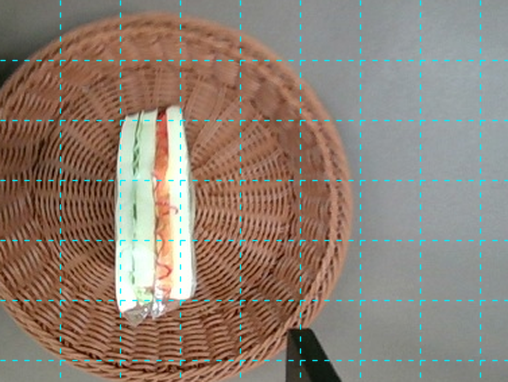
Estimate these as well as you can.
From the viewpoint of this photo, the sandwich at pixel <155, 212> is 35 centimeters away.
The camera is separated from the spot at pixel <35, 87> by 37 centimeters.
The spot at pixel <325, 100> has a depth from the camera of 43 centimeters.
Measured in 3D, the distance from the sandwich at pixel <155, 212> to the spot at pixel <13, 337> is 24 centimeters.
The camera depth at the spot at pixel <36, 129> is 40 centimeters.
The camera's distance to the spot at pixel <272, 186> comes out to 43 centimeters.
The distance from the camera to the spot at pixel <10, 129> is 38 centimeters.
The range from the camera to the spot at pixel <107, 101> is 41 centimeters.
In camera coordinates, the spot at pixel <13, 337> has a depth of 47 centimeters.
